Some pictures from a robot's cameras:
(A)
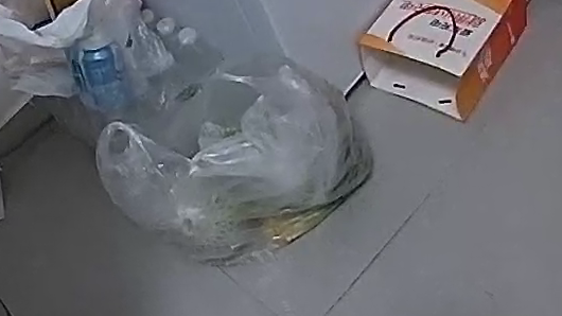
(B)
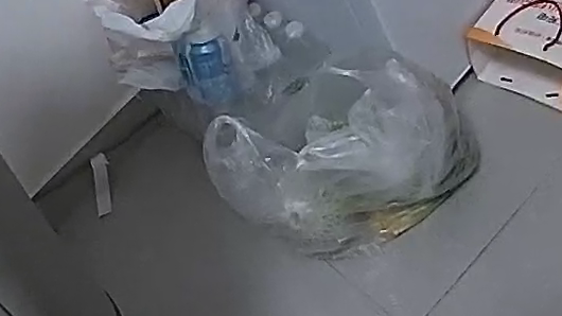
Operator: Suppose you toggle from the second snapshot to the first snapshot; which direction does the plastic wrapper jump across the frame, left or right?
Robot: left
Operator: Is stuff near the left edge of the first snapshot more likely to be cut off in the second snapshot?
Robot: no
